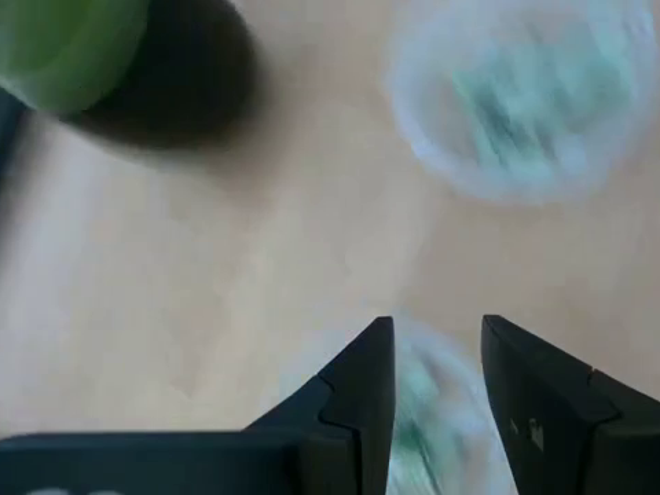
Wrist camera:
Please give the horizontal and the vertical move that line up the jaws with the green mug. I need it in cm.
Answer:
left: 16.5 centimeters, up: 7.5 centimeters
Is the green mug beyond where the jaws end up after a 7.4 centimeters advance along their pointing direction? Return a boolean.
Answer:
true
